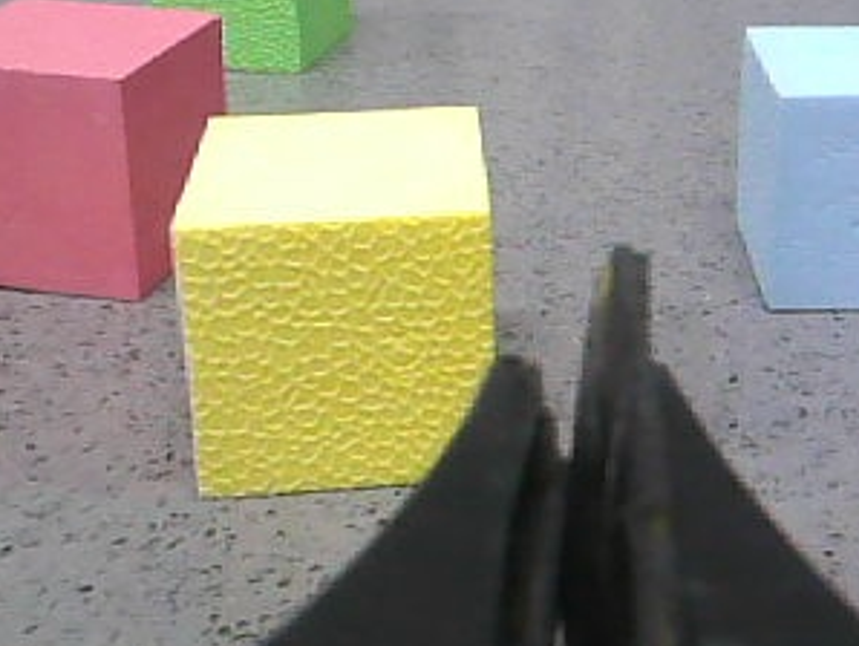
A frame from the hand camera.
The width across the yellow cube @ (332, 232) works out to 2.3in.
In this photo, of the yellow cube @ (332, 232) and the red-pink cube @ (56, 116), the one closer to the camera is the yellow cube.
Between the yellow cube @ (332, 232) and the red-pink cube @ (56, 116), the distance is 4.7in.
